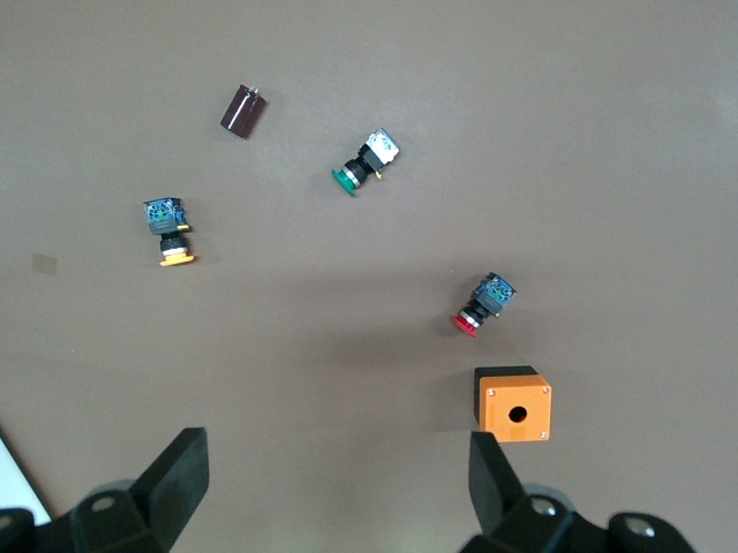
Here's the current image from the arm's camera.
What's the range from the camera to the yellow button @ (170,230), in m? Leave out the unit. 0.520
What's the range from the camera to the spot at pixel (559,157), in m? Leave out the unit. 0.529
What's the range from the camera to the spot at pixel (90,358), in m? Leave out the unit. 0.582
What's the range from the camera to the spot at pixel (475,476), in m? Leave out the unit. 0.142
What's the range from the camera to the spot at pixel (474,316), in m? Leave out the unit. 0.544
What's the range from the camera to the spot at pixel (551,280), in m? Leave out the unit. 0.558
